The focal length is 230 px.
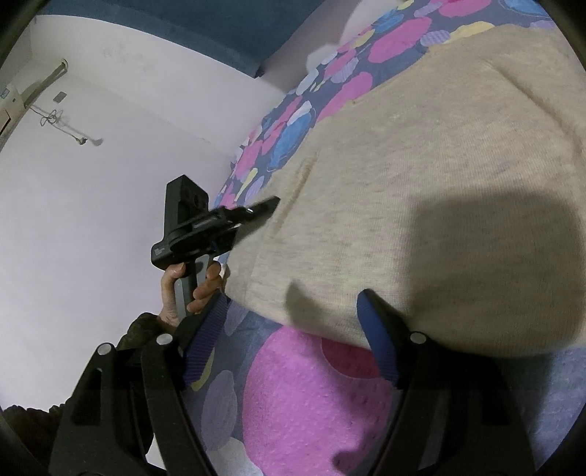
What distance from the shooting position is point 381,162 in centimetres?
14.8

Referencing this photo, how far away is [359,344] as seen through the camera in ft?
0.328

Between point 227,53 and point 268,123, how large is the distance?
306mm

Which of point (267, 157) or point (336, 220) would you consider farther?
point (267, 157)

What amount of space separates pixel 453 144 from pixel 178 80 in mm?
1100

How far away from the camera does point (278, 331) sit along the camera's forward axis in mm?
163

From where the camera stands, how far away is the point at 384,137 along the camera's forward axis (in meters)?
0.160

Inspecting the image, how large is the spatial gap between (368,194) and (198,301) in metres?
0.218

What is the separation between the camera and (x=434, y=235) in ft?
0.298

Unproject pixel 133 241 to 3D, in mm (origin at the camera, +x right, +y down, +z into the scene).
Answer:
(-749, 27, 877)

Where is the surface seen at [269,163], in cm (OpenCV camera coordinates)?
(-5.2, -16.2, 48.2)

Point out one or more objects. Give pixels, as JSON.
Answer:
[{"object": "white wall", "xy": [92, 183]}]

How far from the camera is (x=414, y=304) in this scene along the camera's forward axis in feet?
0.276

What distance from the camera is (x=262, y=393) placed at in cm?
13.5

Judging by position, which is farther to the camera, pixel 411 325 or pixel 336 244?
pixel 336 244

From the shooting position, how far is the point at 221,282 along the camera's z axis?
269 mm

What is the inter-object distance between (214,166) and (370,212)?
3.741 ft
